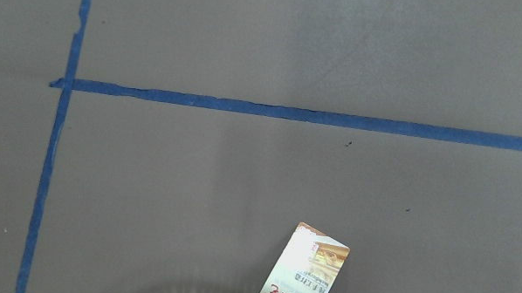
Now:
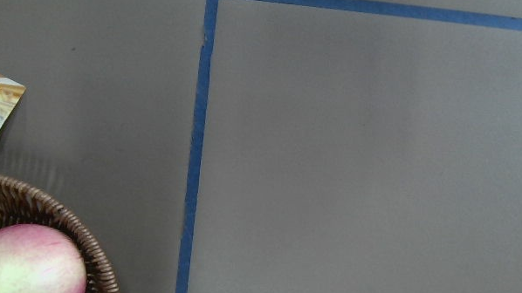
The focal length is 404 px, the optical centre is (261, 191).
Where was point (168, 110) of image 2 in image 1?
[521, 288]
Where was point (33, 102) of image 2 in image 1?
[357, 266]
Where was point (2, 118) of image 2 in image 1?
[327, 284]
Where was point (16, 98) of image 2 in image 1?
[339, 261]
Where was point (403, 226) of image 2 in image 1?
out of view
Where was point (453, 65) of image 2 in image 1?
out of view
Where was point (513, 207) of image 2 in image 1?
out of view
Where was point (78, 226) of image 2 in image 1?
out of view
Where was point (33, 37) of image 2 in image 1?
[361, 194]
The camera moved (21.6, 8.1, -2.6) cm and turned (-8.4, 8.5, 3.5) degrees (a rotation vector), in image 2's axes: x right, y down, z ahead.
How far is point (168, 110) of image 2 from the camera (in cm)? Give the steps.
In image 1: (521, 288)
Lens distortion: small
With the camera's turn undone = (521, 288) rotated by (8.4, -8.5, -3.5) degrees = (442, 209)
Disparity in x = 442 − 168 = 274 px
Pixels from centre = 442 − 261 = 181 px
Depth = (focal length × move right − pixels from centre × move ahead) / disparity = (404 × 21.6 − 181 × (-2.6)) / 274 = (8726.4 − (-470.6)) / 274 = 9197 / 274 = 33.6 cm
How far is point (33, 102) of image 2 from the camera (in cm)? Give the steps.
In image 1: (357, 266)
Lens distortion: small
With the camera's turn undone = (357, 266) rotated by (8.4, -8.5, -3.5) degrees = (297, 201)
Disparity in x = 297 − 33 = 264 px
Pixels from centre = 297 − 261 = 36 px
Depth = (focal length × move right − pixels from centre × move ahead) / disparity = (404 × 21.6 − 36 × (-2.6)) / 264 = (8726.4 − (-93.6)) / 264 = 8820 / 264 = 33.4 cm
